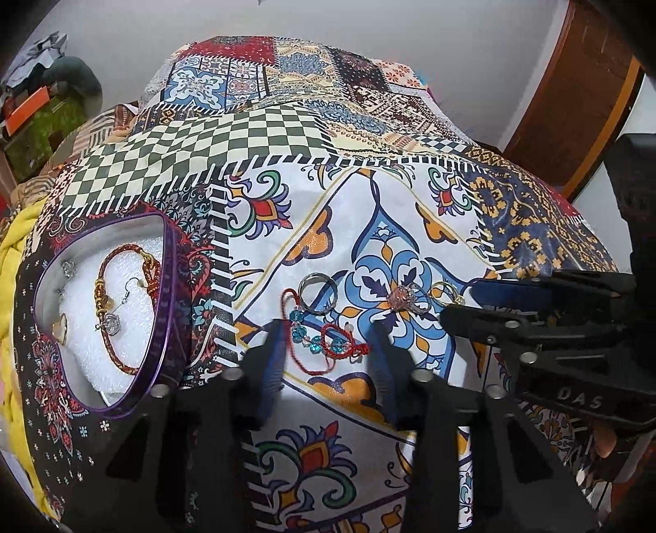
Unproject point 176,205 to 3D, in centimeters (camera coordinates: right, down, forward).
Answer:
(-10.3, -4.0, 14.4)

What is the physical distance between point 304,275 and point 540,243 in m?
0.192

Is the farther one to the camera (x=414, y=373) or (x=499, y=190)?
(x=499, y=190)

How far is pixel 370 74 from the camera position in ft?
1.683

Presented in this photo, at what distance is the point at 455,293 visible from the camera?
15.5cm

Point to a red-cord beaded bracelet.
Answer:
(328,342)

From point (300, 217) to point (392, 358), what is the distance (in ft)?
0.314

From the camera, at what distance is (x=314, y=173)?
154 millimetres

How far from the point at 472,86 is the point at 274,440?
2.031m

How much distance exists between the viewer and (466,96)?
1.307 metres

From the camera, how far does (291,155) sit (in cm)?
16.0

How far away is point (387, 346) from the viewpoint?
3.98 inches

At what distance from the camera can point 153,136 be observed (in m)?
0.171

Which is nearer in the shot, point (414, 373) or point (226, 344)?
point (414, 373)

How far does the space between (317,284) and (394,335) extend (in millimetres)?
51

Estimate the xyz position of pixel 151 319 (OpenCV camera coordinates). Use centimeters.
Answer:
(-7.7, 2.4, 8.8)

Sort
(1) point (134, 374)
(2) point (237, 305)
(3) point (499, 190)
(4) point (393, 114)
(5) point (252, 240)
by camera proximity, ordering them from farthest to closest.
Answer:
1. (4) point (393, 114)
2. (3) point (499, 190)
3. (5) point (252, 240)
4. (2) point (237, 305)
5. (1) point (134, 374)

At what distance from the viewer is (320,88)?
1.398 ft

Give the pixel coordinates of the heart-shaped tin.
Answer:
(163, 287)

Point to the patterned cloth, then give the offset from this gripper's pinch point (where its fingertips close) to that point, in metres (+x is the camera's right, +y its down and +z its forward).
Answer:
[311,213], offset (-0.010, -0.065, 0.019)
